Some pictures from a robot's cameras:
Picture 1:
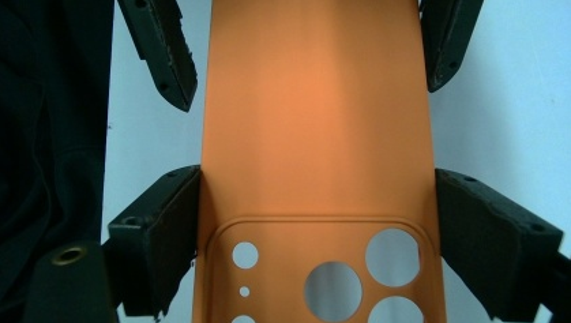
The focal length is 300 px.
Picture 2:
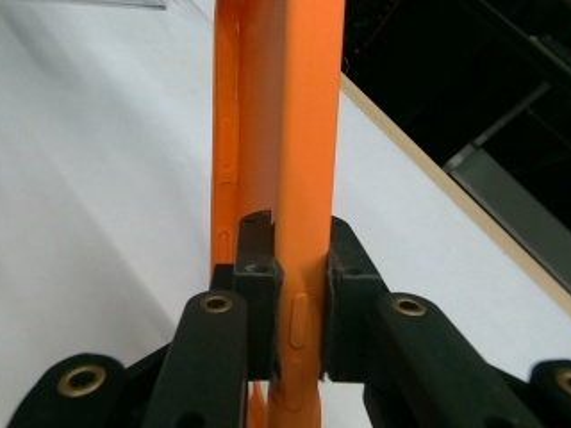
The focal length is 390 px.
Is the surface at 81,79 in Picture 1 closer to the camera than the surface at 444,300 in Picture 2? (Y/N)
Y.

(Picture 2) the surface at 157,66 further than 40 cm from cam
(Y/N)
N.

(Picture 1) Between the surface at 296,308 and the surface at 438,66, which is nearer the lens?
The surface at 296,308.

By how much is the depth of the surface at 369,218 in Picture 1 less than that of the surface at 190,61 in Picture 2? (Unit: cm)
21.6 cm.

